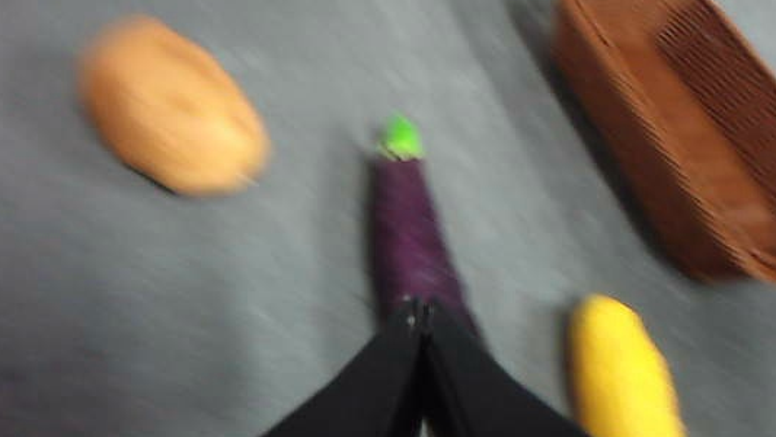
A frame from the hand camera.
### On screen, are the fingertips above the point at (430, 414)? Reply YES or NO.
YES

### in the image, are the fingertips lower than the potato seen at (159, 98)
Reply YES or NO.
YES

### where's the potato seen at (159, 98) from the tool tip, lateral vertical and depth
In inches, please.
left: 4.5 in, up: 0.3 in and forward: 6.6 in

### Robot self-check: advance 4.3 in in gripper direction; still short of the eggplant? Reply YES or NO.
YES

